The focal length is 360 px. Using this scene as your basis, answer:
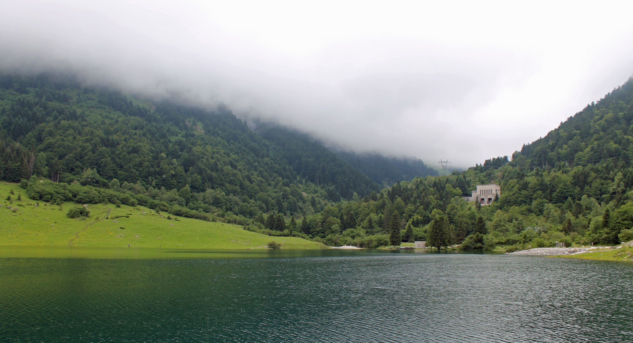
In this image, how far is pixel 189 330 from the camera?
113 ft

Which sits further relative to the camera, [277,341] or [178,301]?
[178,301]

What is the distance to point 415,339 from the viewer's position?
105ft

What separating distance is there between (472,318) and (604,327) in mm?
11925

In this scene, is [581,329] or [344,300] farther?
[344,300]

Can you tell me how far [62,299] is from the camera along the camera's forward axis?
4469cm

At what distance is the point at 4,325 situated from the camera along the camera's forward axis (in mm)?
34156

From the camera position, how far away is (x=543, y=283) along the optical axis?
61.3 metres

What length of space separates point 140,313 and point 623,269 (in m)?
89.1

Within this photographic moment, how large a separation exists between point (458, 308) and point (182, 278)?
46268mm

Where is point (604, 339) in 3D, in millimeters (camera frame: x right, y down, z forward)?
(25360, 14753, 31422)

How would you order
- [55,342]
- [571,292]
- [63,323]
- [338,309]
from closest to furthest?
[55,342]
[63,323]
[338,309]
[571,292]

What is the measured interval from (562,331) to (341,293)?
94.0 ft

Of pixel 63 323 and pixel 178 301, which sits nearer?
pixel 63 323

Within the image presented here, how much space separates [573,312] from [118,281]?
6473 cm

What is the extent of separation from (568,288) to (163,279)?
216 feet

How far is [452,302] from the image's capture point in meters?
47.3

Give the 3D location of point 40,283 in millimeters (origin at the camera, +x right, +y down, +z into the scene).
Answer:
(-41256, 16761, 53312)

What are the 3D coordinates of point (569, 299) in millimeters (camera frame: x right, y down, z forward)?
(33733, 17105, 47594)

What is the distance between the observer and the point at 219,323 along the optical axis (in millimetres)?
37156

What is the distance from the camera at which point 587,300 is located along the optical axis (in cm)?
4666

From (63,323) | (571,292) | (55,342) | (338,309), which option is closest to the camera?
(55,342)

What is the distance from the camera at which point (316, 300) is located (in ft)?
162
